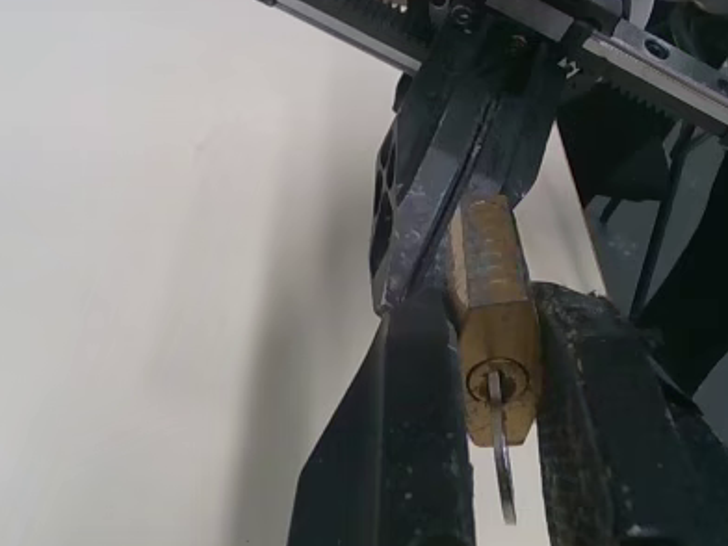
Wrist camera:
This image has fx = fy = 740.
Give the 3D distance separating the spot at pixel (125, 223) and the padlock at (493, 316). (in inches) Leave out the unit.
10.1

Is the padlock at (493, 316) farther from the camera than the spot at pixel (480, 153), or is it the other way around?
spot at pixel (480, 153)

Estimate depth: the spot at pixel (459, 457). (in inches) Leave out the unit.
2.6

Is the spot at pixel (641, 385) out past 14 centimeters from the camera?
no

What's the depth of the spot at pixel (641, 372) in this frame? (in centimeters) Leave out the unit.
7.1

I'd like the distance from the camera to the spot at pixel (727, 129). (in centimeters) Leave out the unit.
15.9

